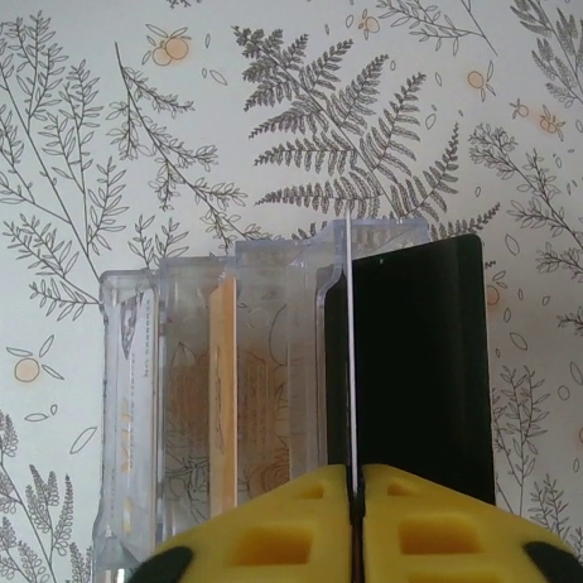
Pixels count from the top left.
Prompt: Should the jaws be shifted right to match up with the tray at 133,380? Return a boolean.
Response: False

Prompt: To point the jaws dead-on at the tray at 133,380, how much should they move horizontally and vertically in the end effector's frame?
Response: Left by 74 millimetres; down by 22 millimetres

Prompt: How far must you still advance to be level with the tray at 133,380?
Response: 71 millimetres

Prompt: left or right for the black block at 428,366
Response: Right

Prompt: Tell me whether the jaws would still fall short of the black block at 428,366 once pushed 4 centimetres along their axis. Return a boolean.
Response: False

